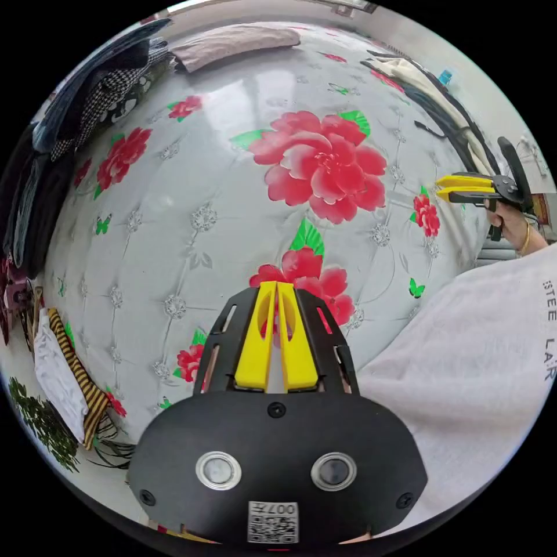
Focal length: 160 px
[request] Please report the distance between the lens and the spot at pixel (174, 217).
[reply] ~28.0 centimetres
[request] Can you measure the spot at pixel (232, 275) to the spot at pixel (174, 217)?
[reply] ~17.8 centimetres
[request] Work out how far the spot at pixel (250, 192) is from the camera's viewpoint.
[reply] ~28.5 centimetres
